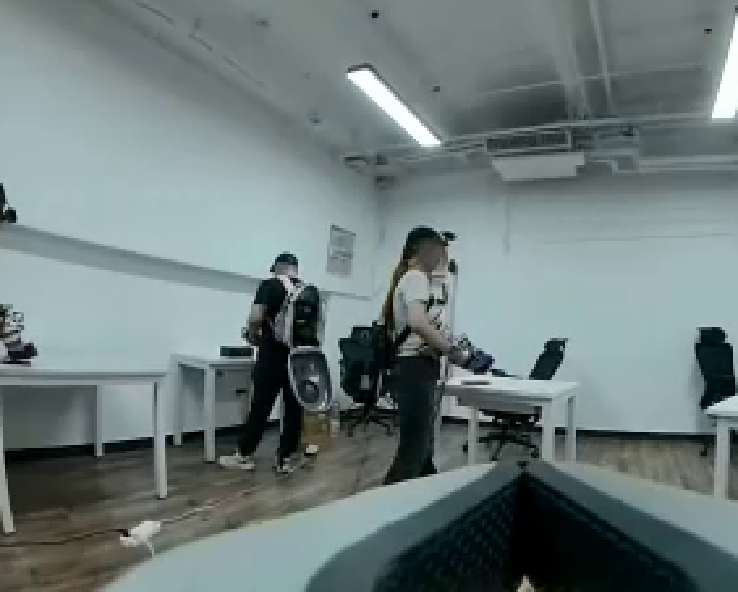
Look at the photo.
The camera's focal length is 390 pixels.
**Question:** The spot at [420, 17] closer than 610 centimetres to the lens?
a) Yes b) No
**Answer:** a) Yes

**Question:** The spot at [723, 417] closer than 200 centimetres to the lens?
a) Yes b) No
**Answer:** a) Yes

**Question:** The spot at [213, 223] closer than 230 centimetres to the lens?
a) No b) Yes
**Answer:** a) No

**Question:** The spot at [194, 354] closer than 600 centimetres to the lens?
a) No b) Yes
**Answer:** b) Yes

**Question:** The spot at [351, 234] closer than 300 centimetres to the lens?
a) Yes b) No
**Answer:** b) No

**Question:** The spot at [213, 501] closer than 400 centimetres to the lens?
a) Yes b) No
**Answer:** a) Yes

